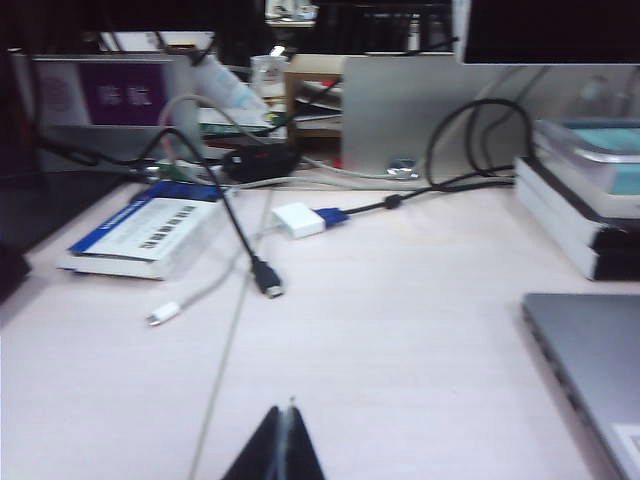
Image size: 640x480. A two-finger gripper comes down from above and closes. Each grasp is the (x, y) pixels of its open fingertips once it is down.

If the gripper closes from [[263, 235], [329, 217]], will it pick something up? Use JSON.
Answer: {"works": false, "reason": "finger_hits_object"}

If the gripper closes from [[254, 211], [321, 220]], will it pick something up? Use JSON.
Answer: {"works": false, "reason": "finger_hits_object"}

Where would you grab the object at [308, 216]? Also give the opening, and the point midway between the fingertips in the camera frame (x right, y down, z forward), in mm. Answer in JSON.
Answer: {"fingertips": [[267, 214], [314, 239]], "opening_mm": 87, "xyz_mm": [-44, -17, 516]}

